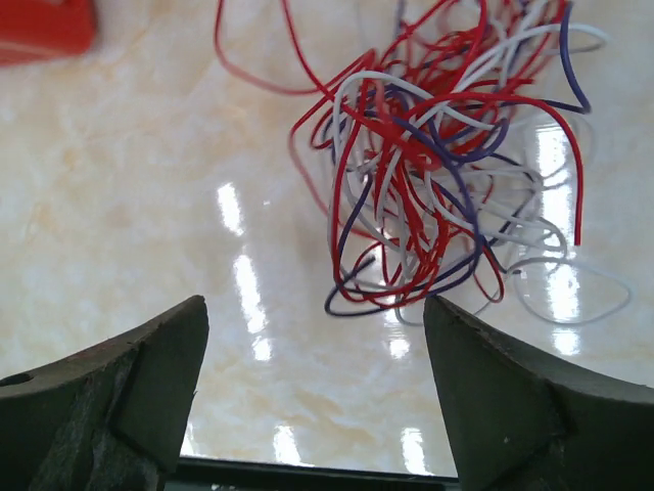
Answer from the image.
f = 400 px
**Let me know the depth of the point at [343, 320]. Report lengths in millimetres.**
216 millimetres

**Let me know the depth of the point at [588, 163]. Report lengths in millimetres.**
167 millimetres

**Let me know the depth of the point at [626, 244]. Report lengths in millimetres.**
169 millimetres

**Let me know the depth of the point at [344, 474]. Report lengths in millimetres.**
238 millimetres

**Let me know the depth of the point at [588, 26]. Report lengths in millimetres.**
157 millimetres

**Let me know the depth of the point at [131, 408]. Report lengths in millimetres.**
87 millimetres

